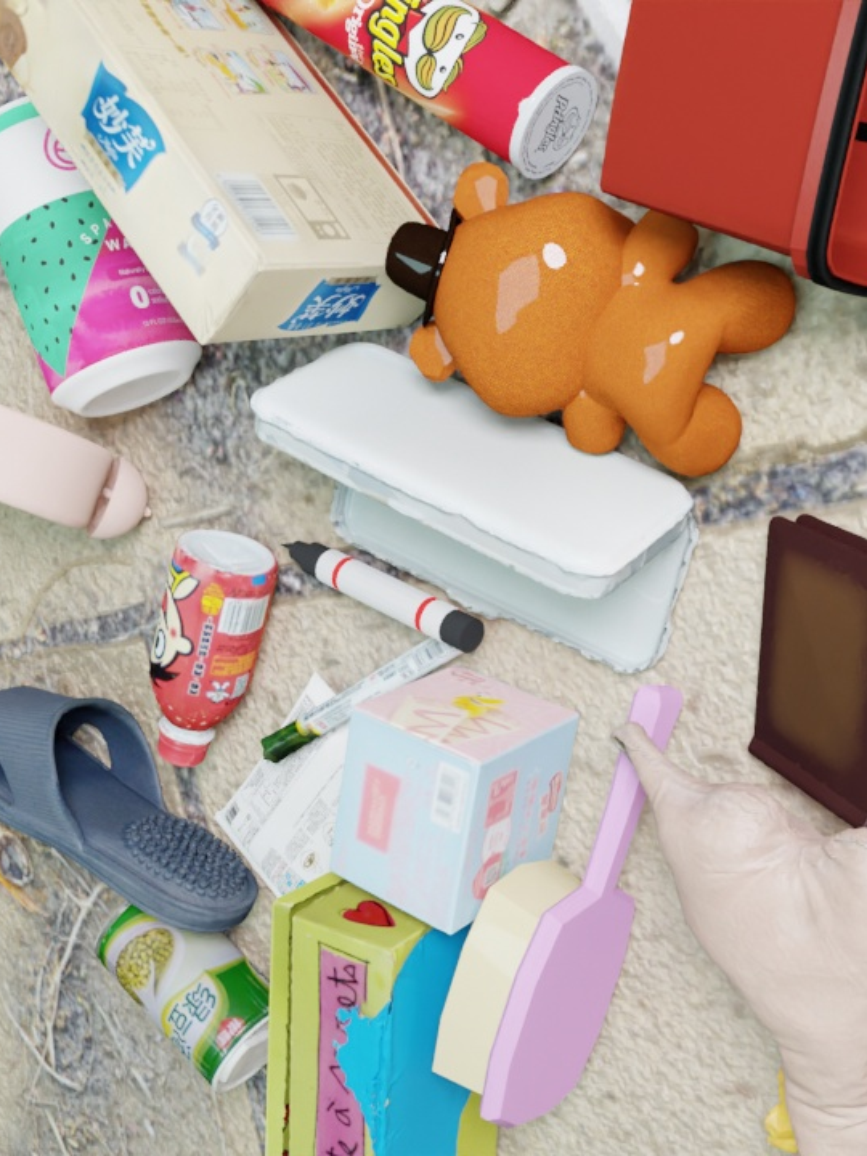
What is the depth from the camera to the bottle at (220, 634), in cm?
84.9
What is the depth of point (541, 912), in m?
0.69
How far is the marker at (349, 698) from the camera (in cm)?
78.8
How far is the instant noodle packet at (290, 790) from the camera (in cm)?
84.4
